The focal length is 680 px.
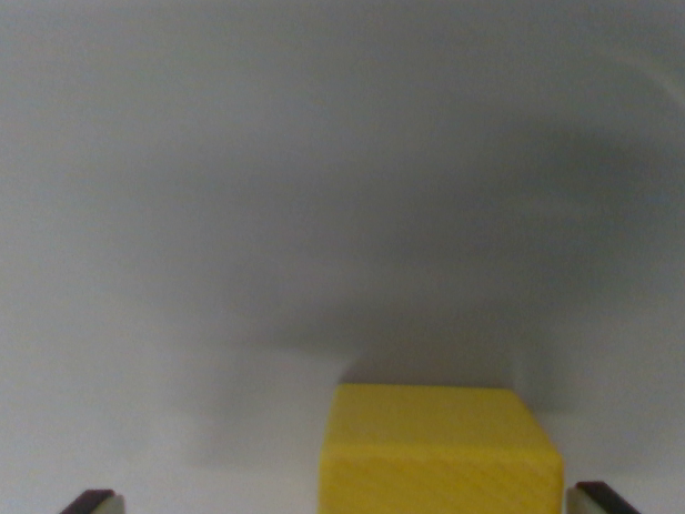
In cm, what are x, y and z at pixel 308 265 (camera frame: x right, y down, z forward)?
(-0.8, 0.2, 16.1)

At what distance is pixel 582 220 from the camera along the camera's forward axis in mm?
158

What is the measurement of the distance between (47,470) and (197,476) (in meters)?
0.037

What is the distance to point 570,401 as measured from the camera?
161mm

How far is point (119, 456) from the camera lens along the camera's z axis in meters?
0.167

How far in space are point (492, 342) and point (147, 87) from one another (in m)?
0.101

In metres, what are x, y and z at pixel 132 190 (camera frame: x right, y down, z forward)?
(-0.049, -0.016, 0.161)

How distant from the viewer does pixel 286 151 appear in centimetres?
15.9

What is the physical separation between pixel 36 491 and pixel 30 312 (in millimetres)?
44

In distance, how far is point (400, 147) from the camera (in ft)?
0.519

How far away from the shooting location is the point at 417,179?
15.9 centimetres

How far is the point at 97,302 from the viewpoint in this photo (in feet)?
0.537

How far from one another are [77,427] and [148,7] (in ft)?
0.332

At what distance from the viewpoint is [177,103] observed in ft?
0.522

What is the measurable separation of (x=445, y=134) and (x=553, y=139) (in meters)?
0.025

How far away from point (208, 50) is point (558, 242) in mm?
93

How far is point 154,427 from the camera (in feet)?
0.544

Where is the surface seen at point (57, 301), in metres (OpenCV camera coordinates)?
(-0.068, 0.011, 0.164)
